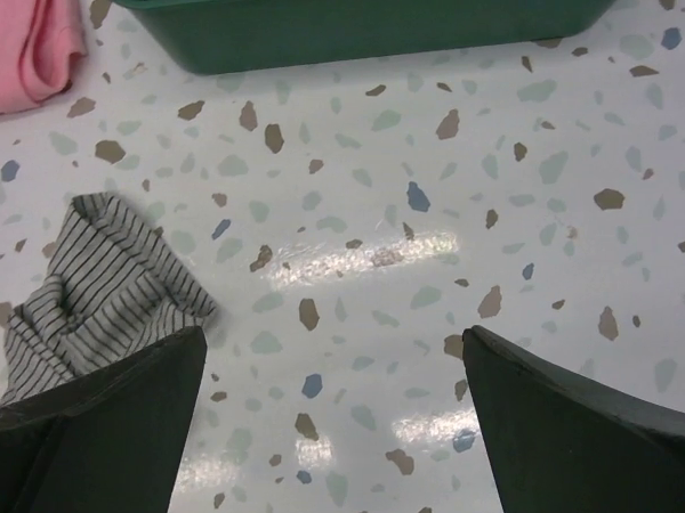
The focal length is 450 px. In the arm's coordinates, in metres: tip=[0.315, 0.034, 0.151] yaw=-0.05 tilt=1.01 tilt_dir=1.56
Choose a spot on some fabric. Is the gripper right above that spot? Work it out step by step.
Fabric: at (21, 45)
Spot straight below the gripper: (345, 338)
Error right in the picture ≈ -0.211 m
Error up in the picture ≈ 0.189 m
Picture right, in the arm's axes = (cos(yaw), sin(yaw)) = (cos(-0.05), sin(-0.05)) = (0.999, -0.050)
Picture up, in the arm's axes = (-sin(yaw), cos(yaw)) = (0.050, 0.999)
Move = error right × picture right + error up × picture up = -0.211 × (0.999, -0.050) + 0.189 × (0.050, 0.999) = (-0.201, 0.199) m
New position = tip + move = (0.315, 0.034) + (-0.201, 0.199) = (0.114, 0.233) m
Distance to move = √((-0.201)² + 0.199²) = 0.283 m
Lined up (within 0.02 m)? 0.283 ≥ 0.02, so no
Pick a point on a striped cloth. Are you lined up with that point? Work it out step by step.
Striped cloth: at (117, 293)
Spot straight below the gripper: (345, 338)
Error right in the picture ≈ -0.147 m
Error up in the picture ≈ 0.028 m
Picture right, in the arm's axes = (cos(yaw), sin(yaw)) = (cos(-0.05), sin(-0.05)) = (0.999, -0.050)
Picture up, in the arm's axes = (-sin(yaw), cos(yaw)) = (0.050, 0.999)
Move = error right × picture right + error up × picture up = -0.147 × (0.999, -0.050) + 0.028 × (0.050, 0.999) = (-0.145, 0.035) m
New position = tip + move = (0.315, 0.034) + (-0.145, 0.035) = (0.170, 0.069) m
Distance to move = √((-0.145)² + 0.035²) = 0.149 m
Lined up (within 0.02 m)? 0.149 ≥ 0.02, so no
